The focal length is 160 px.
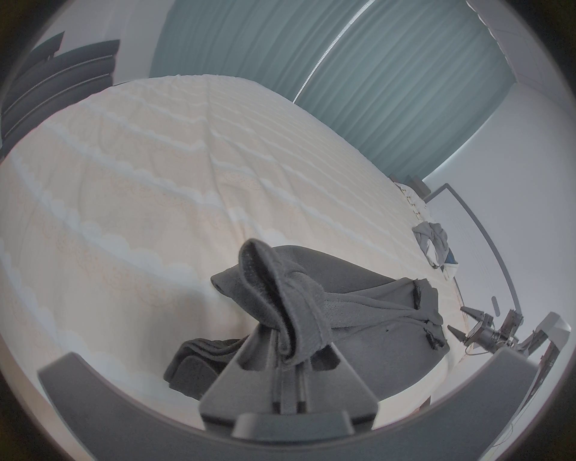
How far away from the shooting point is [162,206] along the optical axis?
0.111 m

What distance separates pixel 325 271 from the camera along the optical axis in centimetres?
15.1

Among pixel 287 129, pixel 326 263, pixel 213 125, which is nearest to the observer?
pixel 326 263

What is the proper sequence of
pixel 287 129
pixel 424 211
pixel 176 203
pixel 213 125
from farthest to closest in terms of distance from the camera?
pixel 424 211
pixel 287 129
pixel 213 125
pixel 176 203

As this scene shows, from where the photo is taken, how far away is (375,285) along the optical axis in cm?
18.5

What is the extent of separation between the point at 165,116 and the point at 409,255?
2.207ft

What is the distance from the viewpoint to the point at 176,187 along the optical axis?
0.419ft

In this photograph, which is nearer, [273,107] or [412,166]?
[273,107]

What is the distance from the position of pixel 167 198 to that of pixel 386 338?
0.965 ft

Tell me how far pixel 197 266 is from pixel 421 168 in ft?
7.444

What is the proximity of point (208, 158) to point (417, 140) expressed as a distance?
1.977 meters

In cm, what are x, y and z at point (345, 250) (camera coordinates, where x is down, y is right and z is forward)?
(3.0, 8.7, 22.6)

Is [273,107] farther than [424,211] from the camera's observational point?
No

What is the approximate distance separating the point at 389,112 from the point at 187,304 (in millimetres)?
1829

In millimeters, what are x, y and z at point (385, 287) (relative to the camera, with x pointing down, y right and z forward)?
(80, 139, 191)

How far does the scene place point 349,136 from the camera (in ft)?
4.345

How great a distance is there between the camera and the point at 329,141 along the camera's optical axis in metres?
0.641

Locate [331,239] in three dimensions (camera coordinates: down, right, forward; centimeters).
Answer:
(1.2, 6.4, 22.1)

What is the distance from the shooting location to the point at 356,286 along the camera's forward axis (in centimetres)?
16.3

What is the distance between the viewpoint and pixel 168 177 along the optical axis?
127 millimetres

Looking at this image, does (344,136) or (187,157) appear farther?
(344,136)

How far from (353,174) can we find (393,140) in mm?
1359

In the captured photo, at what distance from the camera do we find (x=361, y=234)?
0.286m
